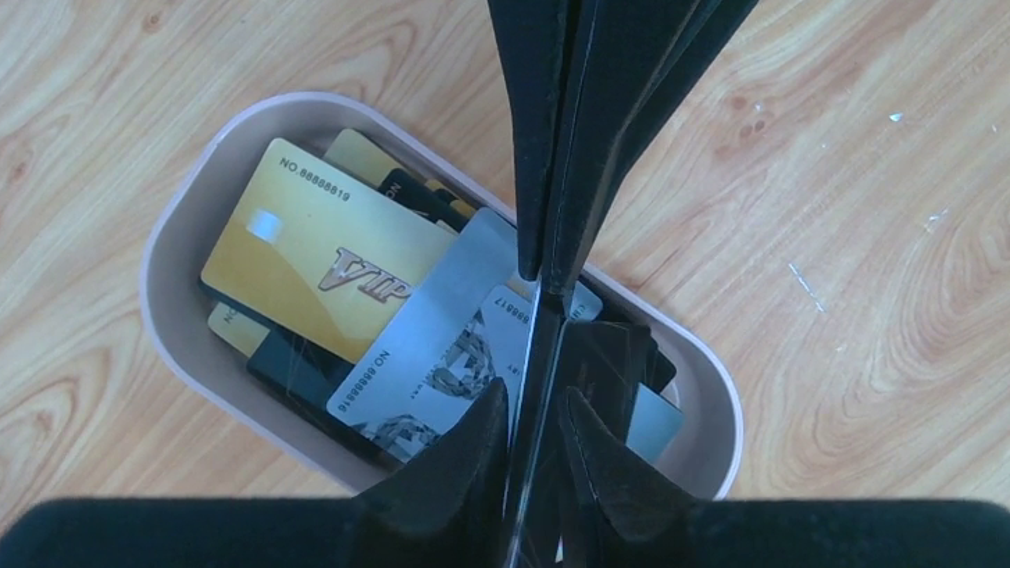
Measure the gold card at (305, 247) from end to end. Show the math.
Physical size ≈ 6.3 cm
Edges: (235, 209), (404, 303)
Apparent size = √((404 - 235)² + (303 - 209)²) = 193 px
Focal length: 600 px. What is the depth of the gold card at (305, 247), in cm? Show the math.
Distance from the camera = focal length × physical size / apparent size = 600 × 6.3 / 193 = 19.6 cm
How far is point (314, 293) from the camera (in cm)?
19.8
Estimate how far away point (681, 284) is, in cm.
22.4
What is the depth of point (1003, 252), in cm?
22.2
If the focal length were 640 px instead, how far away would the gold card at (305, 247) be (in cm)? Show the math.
Distance from the camera = focal length × physical size / apparent size = 640 × 6.3 / 193 = 20.9 cm
